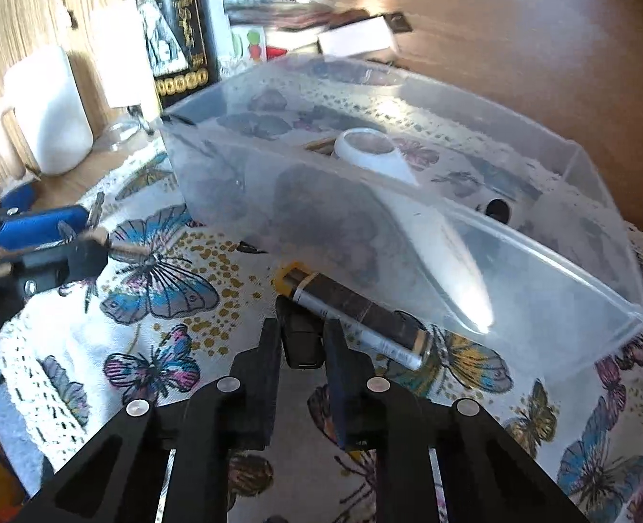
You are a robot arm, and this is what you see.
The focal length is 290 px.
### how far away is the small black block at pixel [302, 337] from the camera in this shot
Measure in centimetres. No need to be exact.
12 centimetres

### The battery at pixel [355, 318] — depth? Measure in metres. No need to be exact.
0.13 metres

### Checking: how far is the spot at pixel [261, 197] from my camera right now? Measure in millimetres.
128 millimetres

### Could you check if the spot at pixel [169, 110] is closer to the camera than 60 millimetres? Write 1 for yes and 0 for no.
0

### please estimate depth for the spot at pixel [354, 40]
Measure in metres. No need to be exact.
0.23 metres

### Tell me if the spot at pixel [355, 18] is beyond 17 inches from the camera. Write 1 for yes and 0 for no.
0

